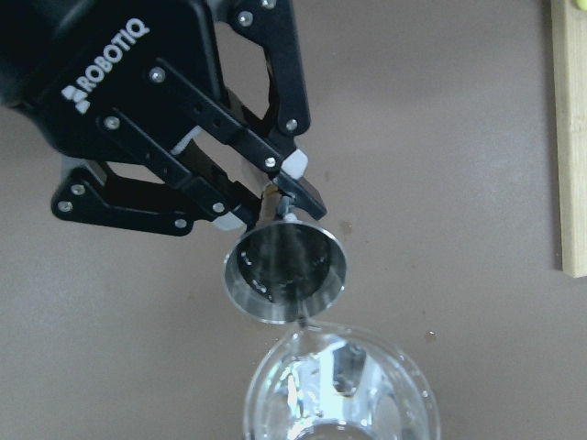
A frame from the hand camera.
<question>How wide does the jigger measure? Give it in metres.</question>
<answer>Approximately 0.047 meters</answer>
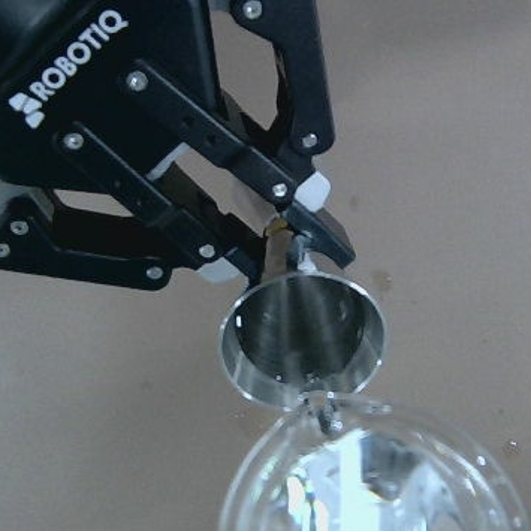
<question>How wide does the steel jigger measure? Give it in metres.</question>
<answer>Approximately 0.047 meters</answer>
